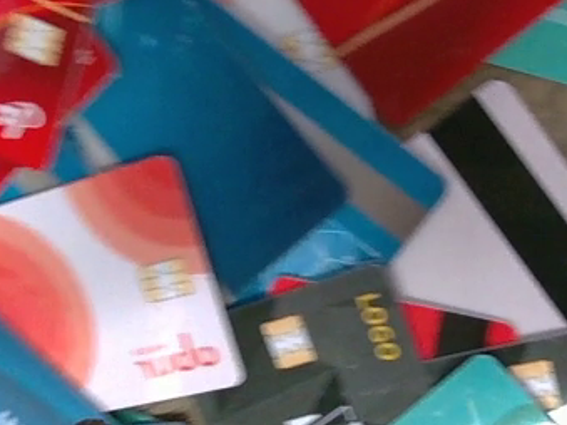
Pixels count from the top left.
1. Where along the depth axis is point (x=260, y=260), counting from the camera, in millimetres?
145 millimetres
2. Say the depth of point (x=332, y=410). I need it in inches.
5.7 inches
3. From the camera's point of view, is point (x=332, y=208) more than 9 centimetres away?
Yes
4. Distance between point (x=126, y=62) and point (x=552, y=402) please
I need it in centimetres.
11.8 centimetres
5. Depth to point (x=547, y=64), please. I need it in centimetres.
12.5 centimetres
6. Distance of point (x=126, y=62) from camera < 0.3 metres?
Yes
